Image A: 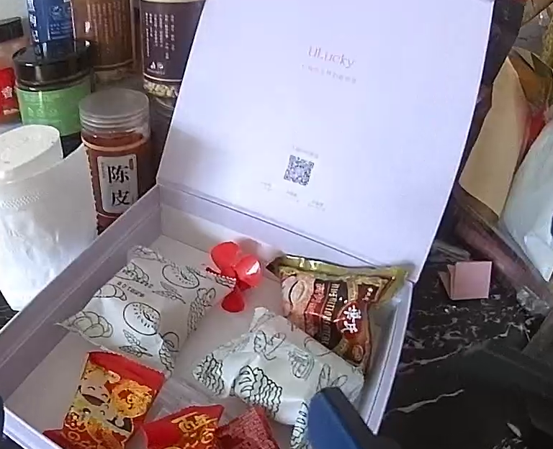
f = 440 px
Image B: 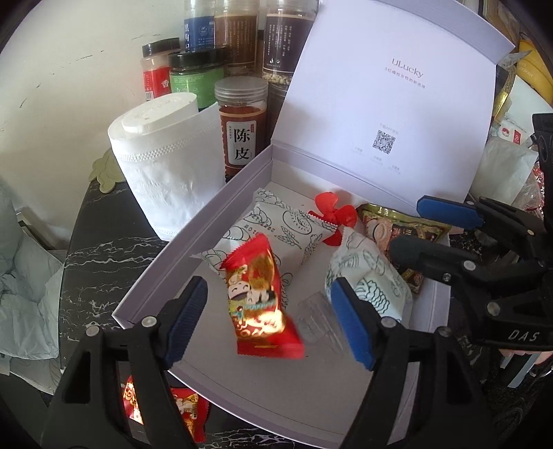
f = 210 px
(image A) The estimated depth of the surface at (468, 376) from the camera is 33.6 cm.
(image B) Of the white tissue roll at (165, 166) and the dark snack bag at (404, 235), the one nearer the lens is the dark snack bag.
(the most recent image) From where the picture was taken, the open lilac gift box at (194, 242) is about 16.6 cm away.
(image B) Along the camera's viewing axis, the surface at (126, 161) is 11.8 cm out.
